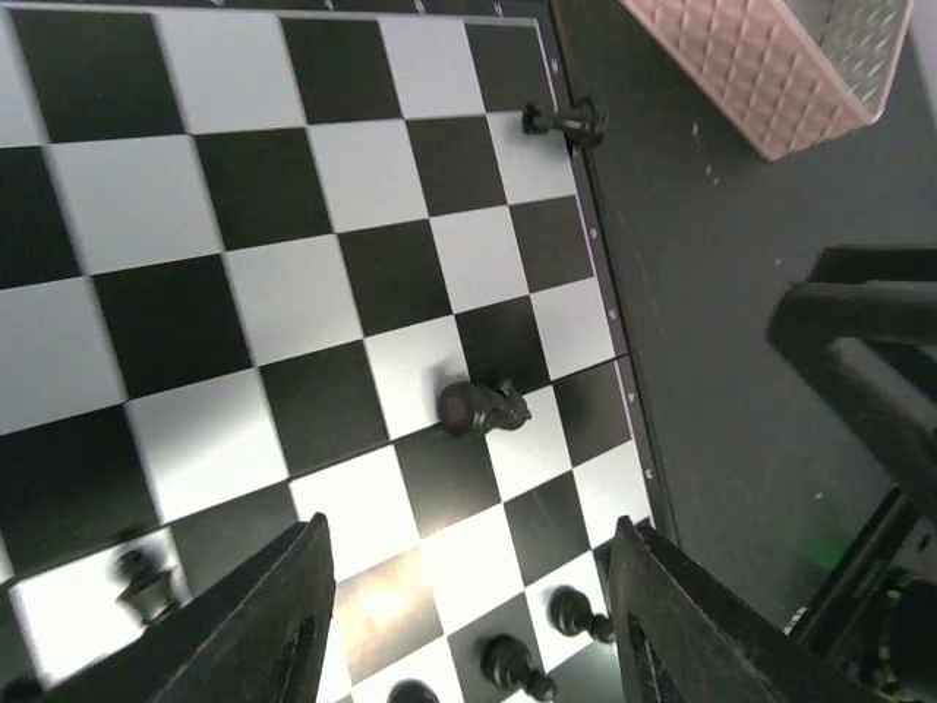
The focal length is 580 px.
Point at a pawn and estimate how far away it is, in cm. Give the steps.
Position in the image: (574, 618)
Edge pixels: (567, 634), (591, 609)
Span in the image = sqrt((591 - 567)^2 + (634 - 609)^2) = 35 px
Physical span ≈ 1.2 cm
Depth = focal length * physical span / span in the image = 580 * 1.2 / 35 = 19.9 cm
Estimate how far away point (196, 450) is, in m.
0.146
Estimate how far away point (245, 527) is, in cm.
15.1
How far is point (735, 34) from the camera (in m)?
0.246
